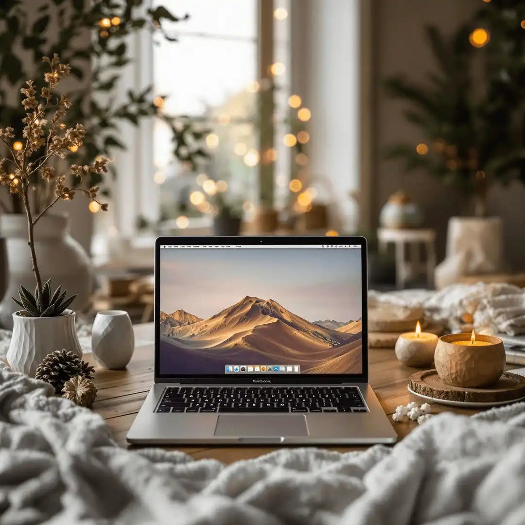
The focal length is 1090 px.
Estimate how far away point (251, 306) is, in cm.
156.7
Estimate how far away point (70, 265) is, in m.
2.029
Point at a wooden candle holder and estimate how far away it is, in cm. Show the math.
Location: (469, 360)
Opposite edges: (433, 359), (504, 362)
Size in pixels = √((504 − 433)² + (362 − 359)²) = 71 px
True size ≈ 9.5 cm
Distance = focal length × true size / size in pixels = 1090 × 9.5 / 71 = 145.8 cm
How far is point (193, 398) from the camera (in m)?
1.471
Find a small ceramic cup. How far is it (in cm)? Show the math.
Location: (112, 339)
Opposite edges: (112, 309), (113, 369)
Size in pixels = √((113 − 112)² + (369 − 309)²) = 60 px
True size ≈ 9.2 cm
Distance = focal length × true size / size in pixels = 1090 × 9.2 / 60 = 167.1 cm
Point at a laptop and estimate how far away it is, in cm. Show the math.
Location: (261, 343)
Opposite edges: (156, 340), (366, 348)
Size in pixels = √((366 − 156)² + (348 − 340)²) = 210 px
True size ≈ 29.7 cm
Distance = focal length × true size / size in pixels = 1090 × 29.7 / 210 = 154.2 cm
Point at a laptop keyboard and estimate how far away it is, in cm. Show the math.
Location: (262, 400)
Opposite edges: (160, 400), (361, 399)
Size in pixels = √((361 − 160)² + (400 − 399)²) = 201 px
True size ≈ 27.0 cm
Distance = focal length × true size / size in pixels = 1090 × 27.0 / 201 = 146.4 cm
